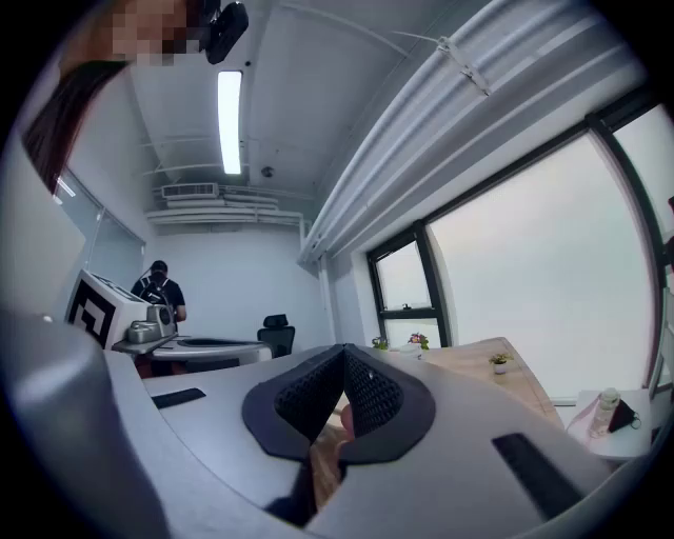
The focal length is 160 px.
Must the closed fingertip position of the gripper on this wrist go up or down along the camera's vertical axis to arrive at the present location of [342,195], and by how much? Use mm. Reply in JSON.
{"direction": "up", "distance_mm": 669}

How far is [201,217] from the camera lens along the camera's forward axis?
83.47 inches

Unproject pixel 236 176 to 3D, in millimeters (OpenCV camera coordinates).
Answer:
(-1928, -1655, 2304)

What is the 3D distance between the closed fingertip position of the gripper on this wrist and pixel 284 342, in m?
2.133

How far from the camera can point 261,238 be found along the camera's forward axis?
2.817m

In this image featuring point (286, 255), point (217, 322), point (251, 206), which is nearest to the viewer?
point (217, 322)

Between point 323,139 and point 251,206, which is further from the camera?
point 251,206

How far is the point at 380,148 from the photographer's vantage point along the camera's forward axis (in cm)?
86.9

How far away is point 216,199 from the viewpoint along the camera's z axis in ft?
6.946

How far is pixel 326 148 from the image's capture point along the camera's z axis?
2.058m

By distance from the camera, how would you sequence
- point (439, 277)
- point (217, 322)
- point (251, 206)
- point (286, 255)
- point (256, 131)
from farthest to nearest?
1. point (286, 255)
2. point (251, 206)
3. point (217, 322)
4. point (256, 131)
5. point (439, 277)

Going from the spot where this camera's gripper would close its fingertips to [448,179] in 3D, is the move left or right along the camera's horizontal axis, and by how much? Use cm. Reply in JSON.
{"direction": "right", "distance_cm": 73.2}

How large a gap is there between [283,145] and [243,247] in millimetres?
1854

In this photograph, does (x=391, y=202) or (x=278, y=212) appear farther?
(x=278, y=212)

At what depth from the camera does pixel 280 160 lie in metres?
2.134

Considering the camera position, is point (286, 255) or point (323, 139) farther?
point (286, 255)

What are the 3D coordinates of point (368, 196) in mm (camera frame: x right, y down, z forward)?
(216, -635, 1323)

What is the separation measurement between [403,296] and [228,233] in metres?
3.136

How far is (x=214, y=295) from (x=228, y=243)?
0.954 metres

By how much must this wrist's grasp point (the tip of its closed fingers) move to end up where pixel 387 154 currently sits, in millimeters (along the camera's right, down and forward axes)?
(303, -832, 822)

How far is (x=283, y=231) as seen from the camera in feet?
10.012

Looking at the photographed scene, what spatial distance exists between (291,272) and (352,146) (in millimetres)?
2281

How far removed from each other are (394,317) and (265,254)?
2424mm

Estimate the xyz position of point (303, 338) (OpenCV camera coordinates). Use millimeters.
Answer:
(-710, 1259, 2655)

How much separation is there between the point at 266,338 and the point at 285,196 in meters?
2.496

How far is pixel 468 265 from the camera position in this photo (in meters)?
1.117

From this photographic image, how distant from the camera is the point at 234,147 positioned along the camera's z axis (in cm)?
130.9
